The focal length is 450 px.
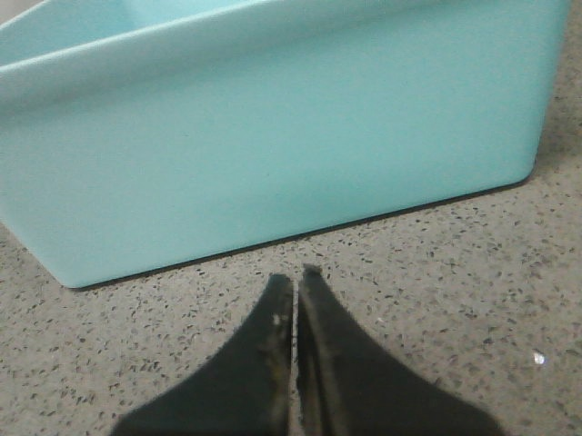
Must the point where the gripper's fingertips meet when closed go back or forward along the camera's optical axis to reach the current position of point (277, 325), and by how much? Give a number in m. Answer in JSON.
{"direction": "back", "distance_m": 0.033}

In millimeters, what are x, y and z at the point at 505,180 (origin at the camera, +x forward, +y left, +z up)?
(193, -91, 8)

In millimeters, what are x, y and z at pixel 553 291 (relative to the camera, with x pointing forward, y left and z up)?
(155, -89, -31)

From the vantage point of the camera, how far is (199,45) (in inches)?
5.70

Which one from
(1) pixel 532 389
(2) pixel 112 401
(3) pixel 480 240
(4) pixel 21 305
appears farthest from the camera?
(4) pixel 21 305

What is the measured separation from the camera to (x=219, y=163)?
6.75 inches

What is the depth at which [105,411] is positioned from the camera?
15.4 cm

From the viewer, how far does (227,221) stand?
0.189m

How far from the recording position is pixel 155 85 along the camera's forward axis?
15.1 centimetres

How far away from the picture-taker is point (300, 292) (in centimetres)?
10.0

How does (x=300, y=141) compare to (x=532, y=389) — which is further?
(x=300, y=141)

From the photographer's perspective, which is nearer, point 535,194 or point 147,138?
point 147,138

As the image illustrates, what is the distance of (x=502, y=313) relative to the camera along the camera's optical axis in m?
0.152

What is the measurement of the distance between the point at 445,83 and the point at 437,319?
0.273 feet

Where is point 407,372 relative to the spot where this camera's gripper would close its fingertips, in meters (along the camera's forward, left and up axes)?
(-0.048, -0.018, 0.007)

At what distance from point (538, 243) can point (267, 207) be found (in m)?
0.106

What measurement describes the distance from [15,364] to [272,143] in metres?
0.135

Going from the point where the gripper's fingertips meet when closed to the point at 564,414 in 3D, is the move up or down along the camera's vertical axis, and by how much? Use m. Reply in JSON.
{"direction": "down", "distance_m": 0.026}

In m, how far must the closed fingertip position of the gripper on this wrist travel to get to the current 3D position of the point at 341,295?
0.059

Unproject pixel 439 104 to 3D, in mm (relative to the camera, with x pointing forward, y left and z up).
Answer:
(166, -55, 35)

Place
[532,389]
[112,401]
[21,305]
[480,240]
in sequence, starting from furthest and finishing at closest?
[21,305] > [480,240] > [112,401] > [532,389]

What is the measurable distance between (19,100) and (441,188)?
16.1cm

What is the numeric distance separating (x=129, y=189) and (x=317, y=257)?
8.1cm

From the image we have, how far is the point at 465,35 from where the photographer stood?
0.497 ft

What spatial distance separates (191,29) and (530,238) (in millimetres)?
145

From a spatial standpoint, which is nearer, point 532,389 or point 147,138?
point 532,389

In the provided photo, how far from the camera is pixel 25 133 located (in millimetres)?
156
